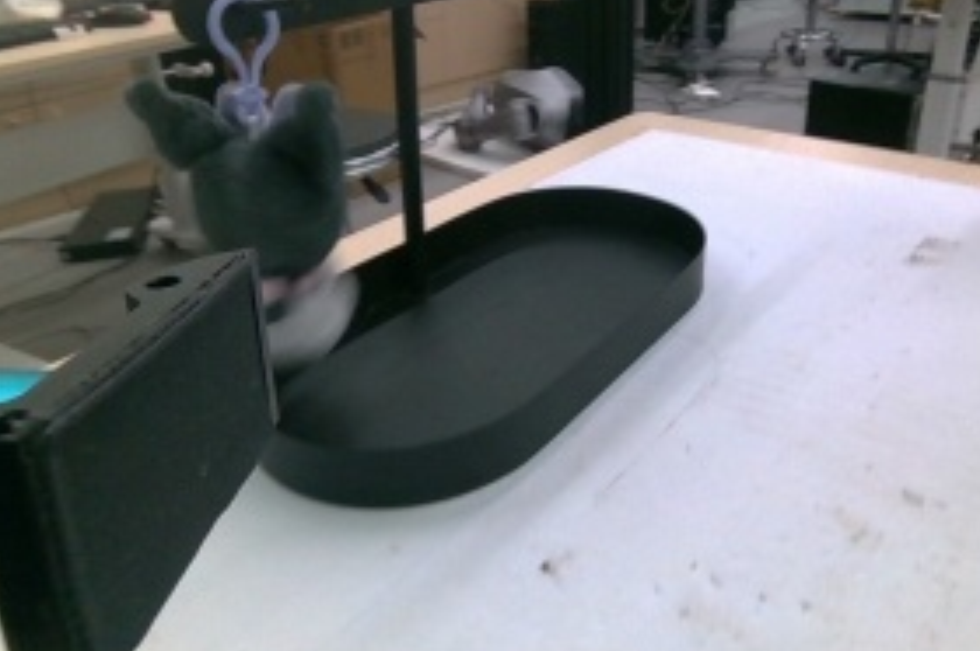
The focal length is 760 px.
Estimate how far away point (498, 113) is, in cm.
252.6
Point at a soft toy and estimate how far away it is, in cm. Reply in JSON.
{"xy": [264, 166], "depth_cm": 30.1}
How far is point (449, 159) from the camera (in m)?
2.52
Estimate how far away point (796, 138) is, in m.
0.77
